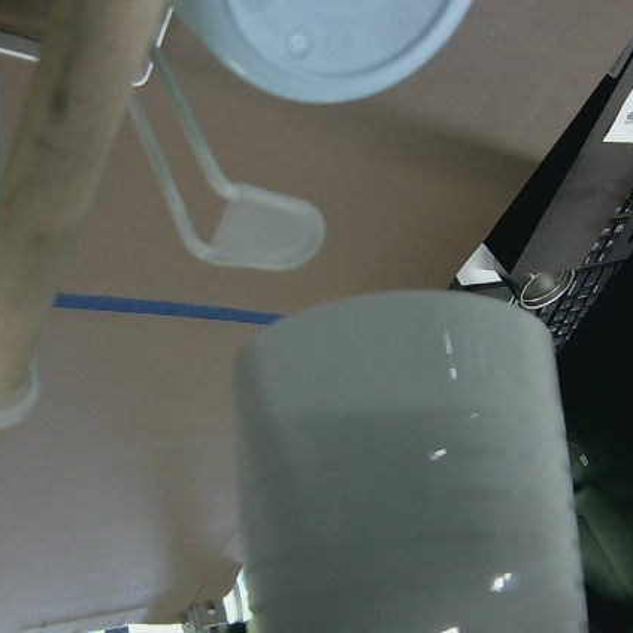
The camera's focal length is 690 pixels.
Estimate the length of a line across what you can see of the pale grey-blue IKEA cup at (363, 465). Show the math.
Real span: about 6.5 cm
Edge pixels: (237, 470), (567, 459)
Apparent span = sqrt((567 - 237)^2 + (470 - 459)^2) = 330 px
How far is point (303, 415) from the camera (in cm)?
12.4
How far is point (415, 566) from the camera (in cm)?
11.3
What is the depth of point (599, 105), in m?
0.476
